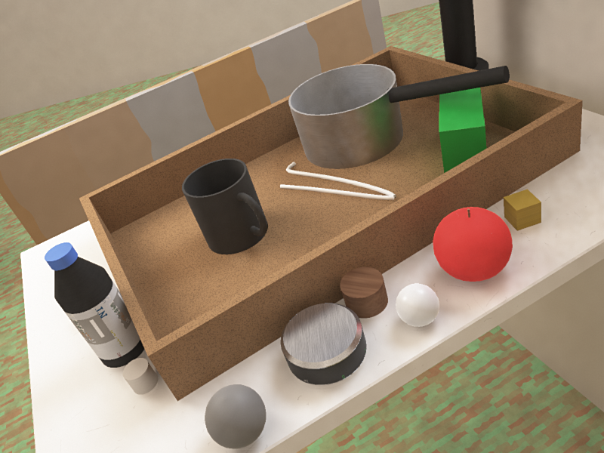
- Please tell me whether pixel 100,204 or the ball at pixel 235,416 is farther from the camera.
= pixel 100,204
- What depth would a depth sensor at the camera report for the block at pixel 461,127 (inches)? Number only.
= 27.9
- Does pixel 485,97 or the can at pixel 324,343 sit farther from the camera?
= pixel 485,97
